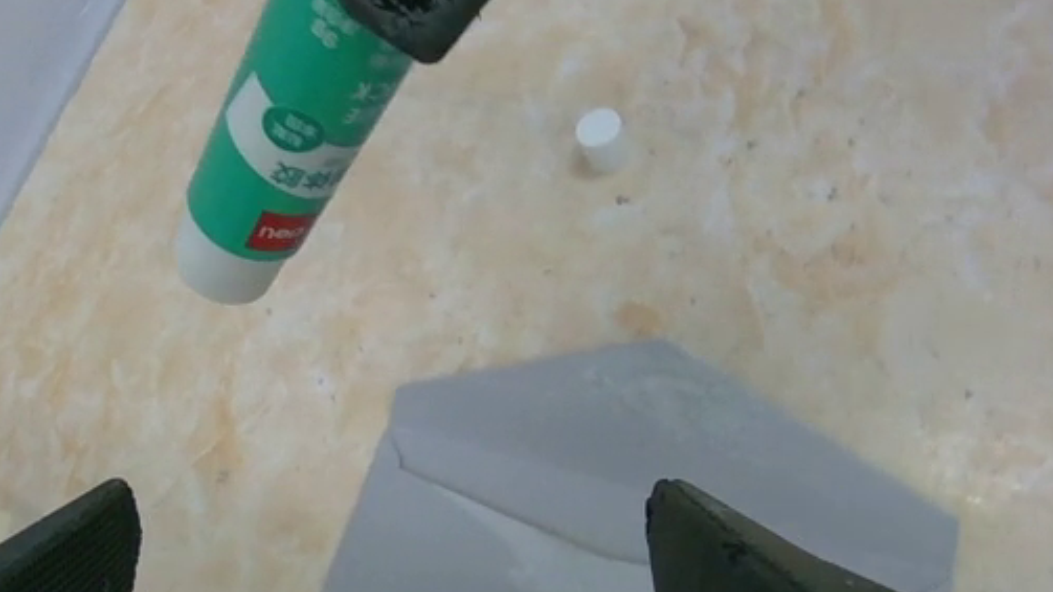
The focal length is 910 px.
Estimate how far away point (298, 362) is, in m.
0.44
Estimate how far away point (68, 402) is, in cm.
50.3
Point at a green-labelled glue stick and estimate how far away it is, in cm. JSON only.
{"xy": [321, 74], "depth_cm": 10.6}
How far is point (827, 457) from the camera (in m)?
0.32
